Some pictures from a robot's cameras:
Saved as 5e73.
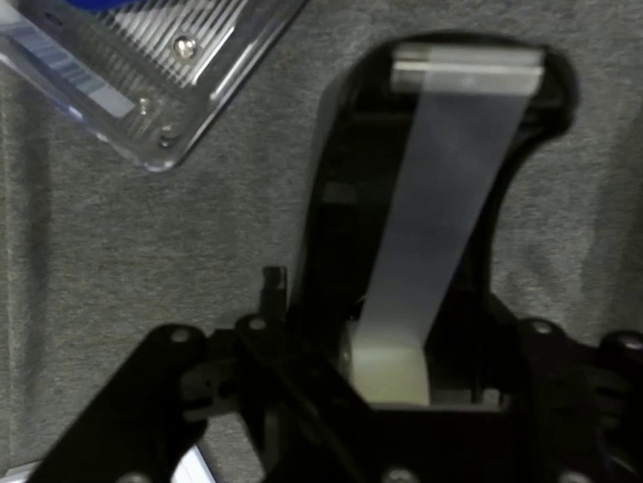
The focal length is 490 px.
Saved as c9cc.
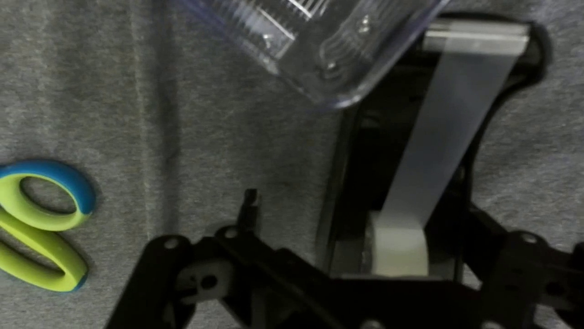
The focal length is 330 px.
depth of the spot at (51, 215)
It's roughly 18.3 cm from the lens.

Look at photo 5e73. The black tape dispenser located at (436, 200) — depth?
Somewhere near 10.5 cm.

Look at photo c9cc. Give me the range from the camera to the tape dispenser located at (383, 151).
Somewhere near 14.4 cm.

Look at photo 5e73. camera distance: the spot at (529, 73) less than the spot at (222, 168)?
yes

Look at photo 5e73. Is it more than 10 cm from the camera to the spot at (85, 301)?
yes

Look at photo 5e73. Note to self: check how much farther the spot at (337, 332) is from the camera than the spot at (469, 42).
My estimate is 4.4 cm.

